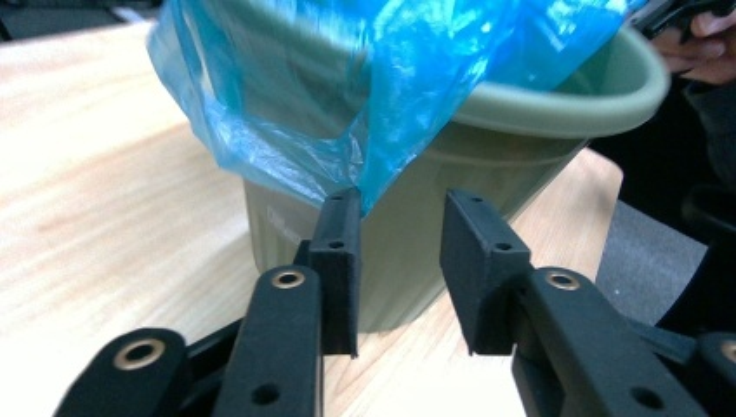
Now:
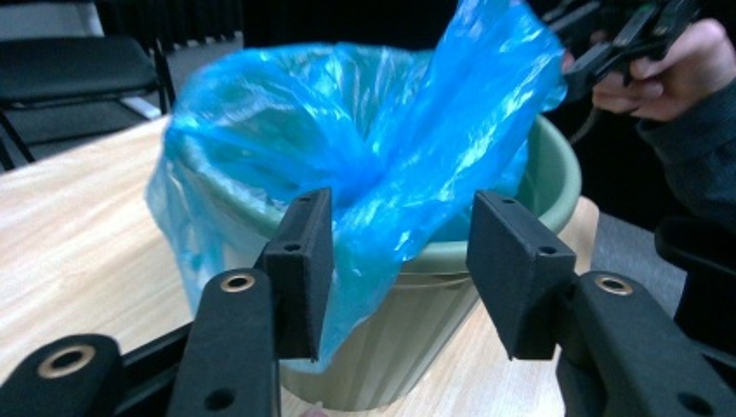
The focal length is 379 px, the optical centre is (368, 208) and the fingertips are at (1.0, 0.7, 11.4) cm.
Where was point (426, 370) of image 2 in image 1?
[432, 301]
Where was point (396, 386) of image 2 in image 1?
[400, 313]
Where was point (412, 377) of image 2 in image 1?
[417, 306]
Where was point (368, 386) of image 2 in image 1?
[371, 309]
